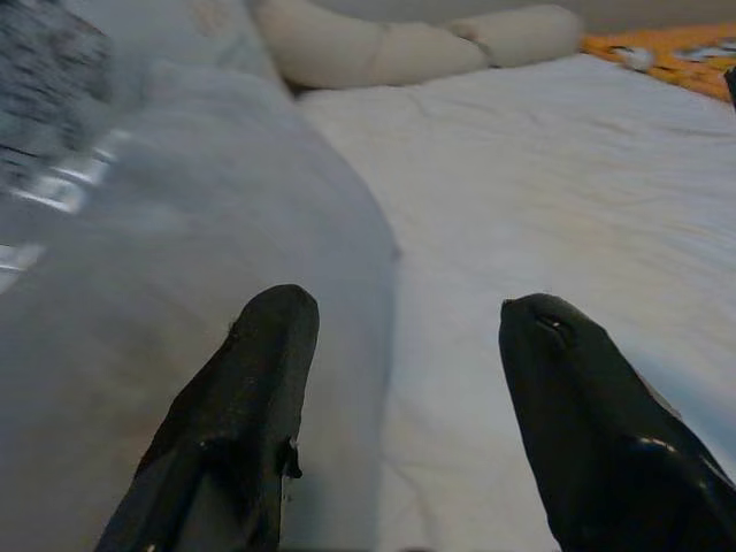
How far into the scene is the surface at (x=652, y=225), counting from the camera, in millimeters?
513
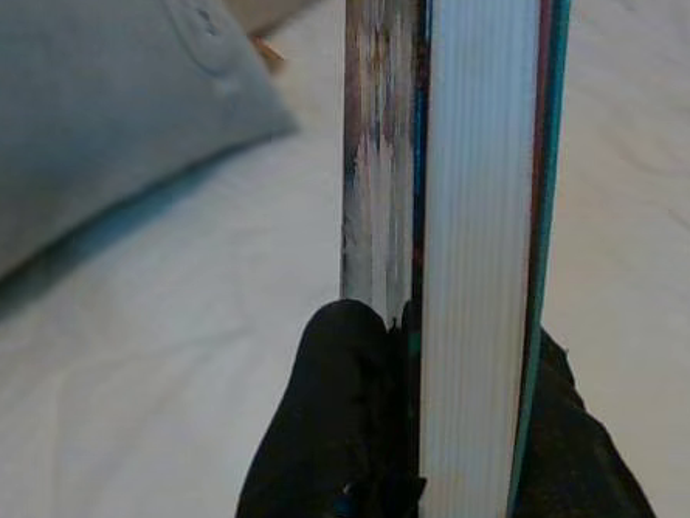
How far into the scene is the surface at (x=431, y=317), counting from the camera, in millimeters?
61
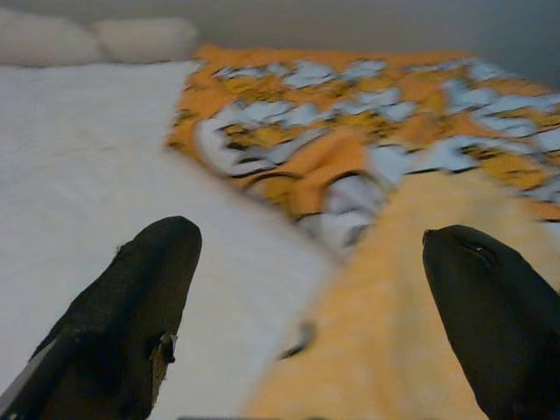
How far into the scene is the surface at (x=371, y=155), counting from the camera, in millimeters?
410
